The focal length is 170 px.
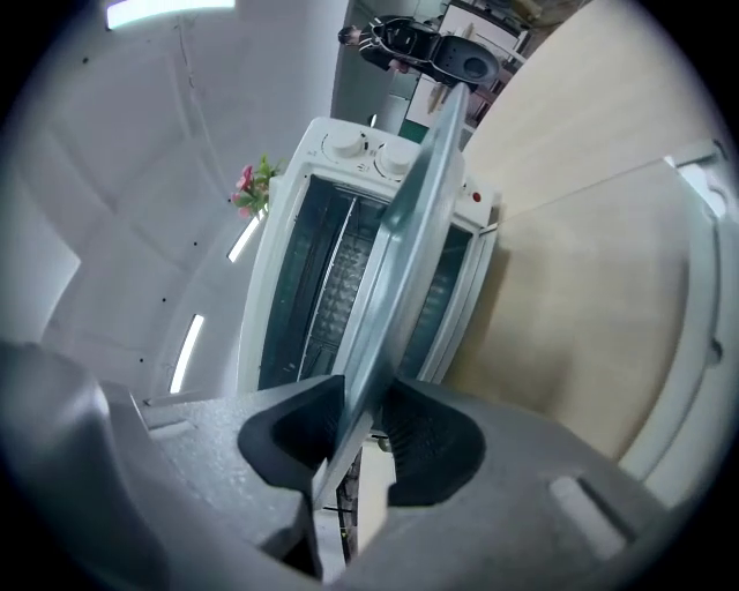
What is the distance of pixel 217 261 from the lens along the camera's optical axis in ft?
9.199

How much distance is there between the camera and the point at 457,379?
0.618ft

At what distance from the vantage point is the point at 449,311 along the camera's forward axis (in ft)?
0.664

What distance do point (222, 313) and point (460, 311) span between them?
433.7 cm

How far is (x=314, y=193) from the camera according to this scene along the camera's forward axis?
0.194 metres

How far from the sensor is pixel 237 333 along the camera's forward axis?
10.731ft

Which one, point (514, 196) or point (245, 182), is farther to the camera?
point (245, 182)

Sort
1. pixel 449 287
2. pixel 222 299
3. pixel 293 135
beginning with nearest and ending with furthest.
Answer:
pixel 449 287
pixel 293 135
pixel 222 299

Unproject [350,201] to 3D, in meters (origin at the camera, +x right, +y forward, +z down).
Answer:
(-0.021, 0.221, -0.124)

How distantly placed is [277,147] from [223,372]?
4742 mm

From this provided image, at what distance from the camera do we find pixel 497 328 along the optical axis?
0.158m

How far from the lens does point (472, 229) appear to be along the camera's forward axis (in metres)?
0.188

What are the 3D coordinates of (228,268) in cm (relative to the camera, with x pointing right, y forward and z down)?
(-287.8, 308.3, -50.9)

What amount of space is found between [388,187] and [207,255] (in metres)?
3.820

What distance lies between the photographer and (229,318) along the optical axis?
3.197 metres

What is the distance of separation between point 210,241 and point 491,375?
3.965 m

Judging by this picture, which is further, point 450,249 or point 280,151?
point 280,151
